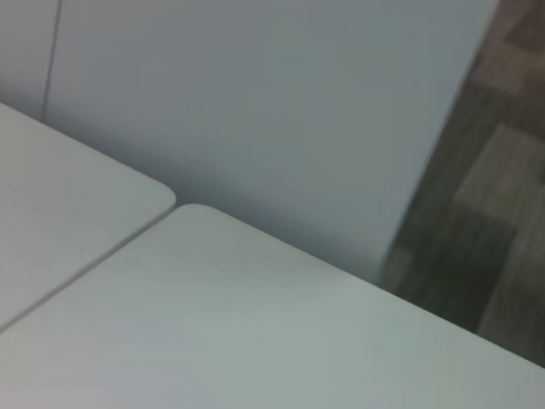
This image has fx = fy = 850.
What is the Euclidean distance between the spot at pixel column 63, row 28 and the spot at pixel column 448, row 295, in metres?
1.548 m
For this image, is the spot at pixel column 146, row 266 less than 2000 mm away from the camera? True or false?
true
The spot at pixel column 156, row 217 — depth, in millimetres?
802 mm
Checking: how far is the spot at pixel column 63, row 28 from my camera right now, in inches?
34.1 in
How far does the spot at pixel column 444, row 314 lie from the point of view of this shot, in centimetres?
212.9 cm
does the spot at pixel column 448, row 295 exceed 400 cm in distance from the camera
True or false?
false
